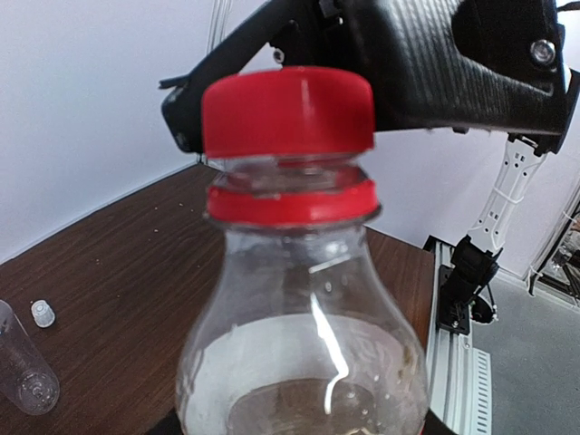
(1) Determine whether the spot at pixel [158, 208] is positioned farther from the camera than the spot at pixel [471, 295]. Write 1 for yes and 0 for no.
Solution: 1
(2) Need depth of the spot at pixel [540, 357] from the camera. Use millimeters. Tell me briefly.
Solution: 435 mm from the camera.
(3) Which one is closer to the lens, the spot at pixel [478, 284] or the spot at pixel [91, 396], in this image? Answer in a sentence.
Solution: The spot at pixel [91, 396] sits closer.
(4) depth from camera for the spot at pixel [93, 276]
Use millimeters. Tell me briefly.
Solution: Looks like 424 mm.
(5) Checking: how far is the spot at pixel [316, 341] from my camera right now, in millimeters? Tell me briefly.
Solution: 60 mm from the camera.
(6) how far is the spot at pixel [93, 276] from the spot at pixel [91, 396] in real life
Use millimeters. Tell me briefly.
Solution: Approximately 217 mm.
(7) Distance from the spot at pixel [478, 284] to the spot at pixel [540, 357], in millimeters? Answer in a sentence.
Solution: I get 226 mm.
